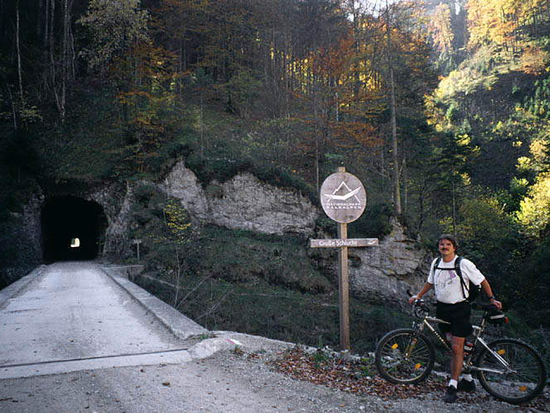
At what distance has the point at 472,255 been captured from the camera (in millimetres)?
25690

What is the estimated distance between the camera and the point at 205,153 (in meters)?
25.9

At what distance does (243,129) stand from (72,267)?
1651 cm

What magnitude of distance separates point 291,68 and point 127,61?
1410cm

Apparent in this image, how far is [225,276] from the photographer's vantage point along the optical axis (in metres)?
18.9

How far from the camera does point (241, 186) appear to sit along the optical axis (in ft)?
81.5

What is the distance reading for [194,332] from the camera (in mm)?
6102

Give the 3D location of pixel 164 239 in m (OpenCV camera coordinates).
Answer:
(-6.54, 1.97, 20.46)

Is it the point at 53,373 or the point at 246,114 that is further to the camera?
the point at 246,114

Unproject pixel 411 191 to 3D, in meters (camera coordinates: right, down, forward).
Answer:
(12.34, -1.38, 31.65)

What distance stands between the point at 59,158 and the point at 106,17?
1133 centimetres

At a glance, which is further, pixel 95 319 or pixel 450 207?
pixel 450 207

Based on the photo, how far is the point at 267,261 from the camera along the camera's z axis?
67.5 feet

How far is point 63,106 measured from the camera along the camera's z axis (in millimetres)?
25628

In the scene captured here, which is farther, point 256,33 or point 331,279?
point 256,33

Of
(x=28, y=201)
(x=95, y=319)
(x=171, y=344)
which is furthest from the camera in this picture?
(x=28, y=201)

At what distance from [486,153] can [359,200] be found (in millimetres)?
53046

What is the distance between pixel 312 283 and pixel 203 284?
21.1 ft

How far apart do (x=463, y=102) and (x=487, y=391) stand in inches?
2729

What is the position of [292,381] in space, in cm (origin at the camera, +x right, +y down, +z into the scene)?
(22, 224, 447)

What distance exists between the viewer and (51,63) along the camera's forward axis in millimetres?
26379

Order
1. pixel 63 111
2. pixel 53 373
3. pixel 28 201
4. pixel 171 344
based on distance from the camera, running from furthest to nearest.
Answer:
pixel 63 111 → pixel 28 201 → pixel 171 344 → pixel 53 373

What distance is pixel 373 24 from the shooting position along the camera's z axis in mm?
29357
